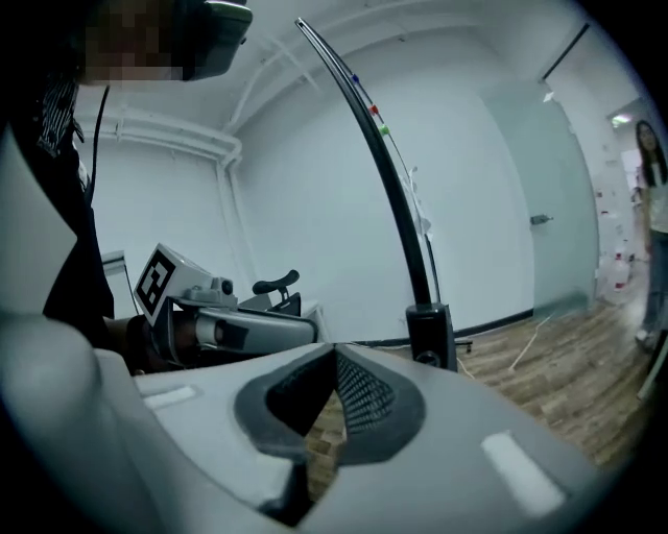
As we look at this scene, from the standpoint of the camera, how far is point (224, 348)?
11.1 cm

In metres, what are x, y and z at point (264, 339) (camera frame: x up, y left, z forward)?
(-0.062, 0.059, 0.117)

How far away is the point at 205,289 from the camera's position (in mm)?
138

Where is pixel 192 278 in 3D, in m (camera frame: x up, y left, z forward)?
(-0.015, 0.150, 0.131)

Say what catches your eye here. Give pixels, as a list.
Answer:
- thin dark bar (391, 187)
- black clamp (430, 332)
- glass door (543, 219)

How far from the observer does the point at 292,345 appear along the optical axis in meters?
0.125

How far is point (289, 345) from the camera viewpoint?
0.406 ft

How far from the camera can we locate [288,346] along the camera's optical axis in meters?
0.123

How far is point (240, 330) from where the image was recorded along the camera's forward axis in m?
0.114

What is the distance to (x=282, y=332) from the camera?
124 millimetres

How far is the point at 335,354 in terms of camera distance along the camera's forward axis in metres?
0.102
